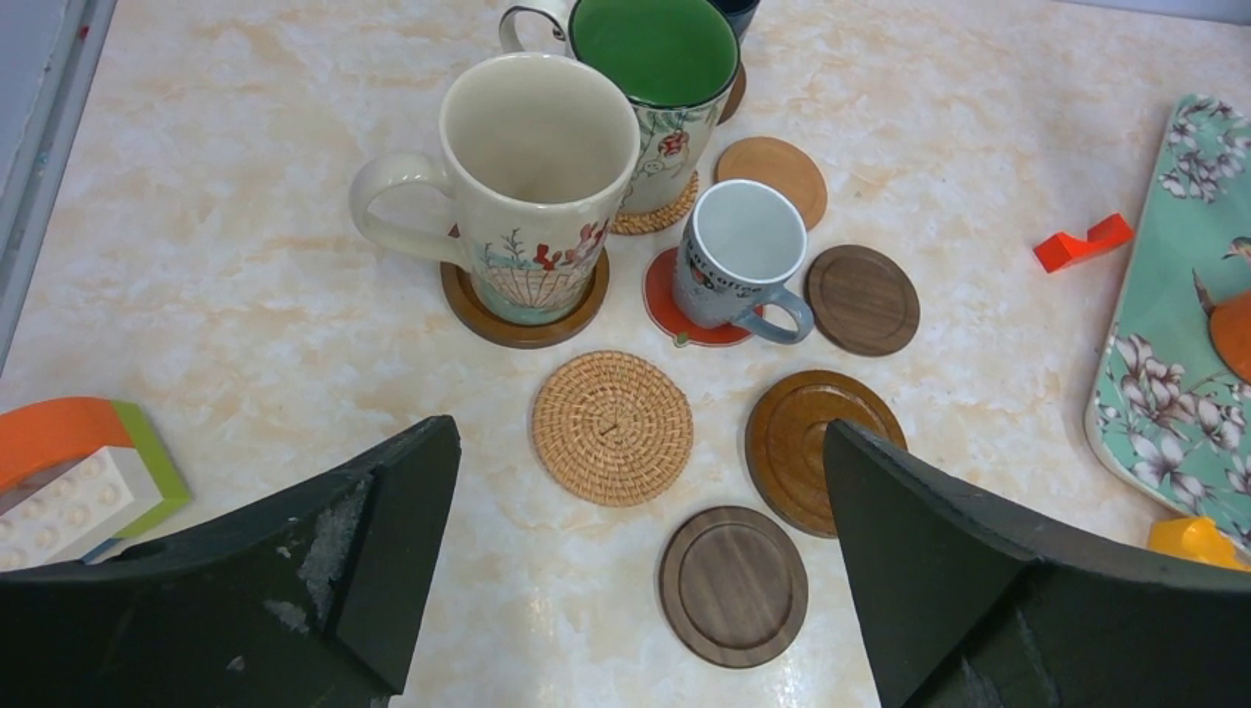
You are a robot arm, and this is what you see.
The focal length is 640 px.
**Question:** Seen from the camera, does reaching the cream cup @ (531,179) from its left put the hand between the small white cup @ (736,250) and the cream cup @ (531,179)?
a: yes
b: no
**Answer:** b

**Question:** Imagine arms parked at each side of the frame. Which arm, right or left, would need to stretch more to reach the toy brick @ (92,496)?
a: left
b: right
**Answer:** b

**Question:** Taking x as the pixel column, increasing rightward, which object would argmax over x return: the small white cup @ (736,250) or the toy brick @ (92,496)?
a: the toy brick
b: the small white cup
**Answer:** b

